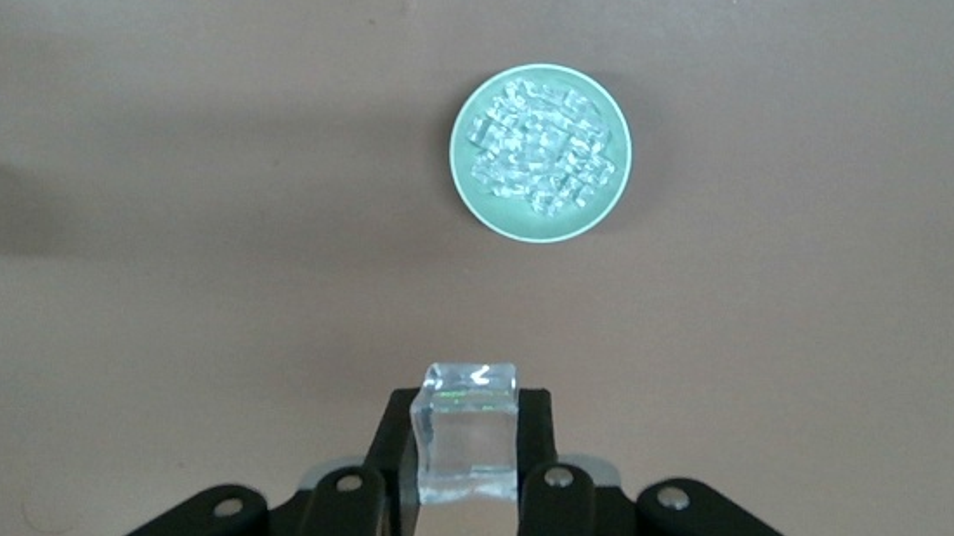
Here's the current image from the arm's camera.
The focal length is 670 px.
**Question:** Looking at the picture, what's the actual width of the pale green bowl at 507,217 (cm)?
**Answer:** 13.4 centimetres

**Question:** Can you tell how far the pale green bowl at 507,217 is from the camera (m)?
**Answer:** 0.523 metres

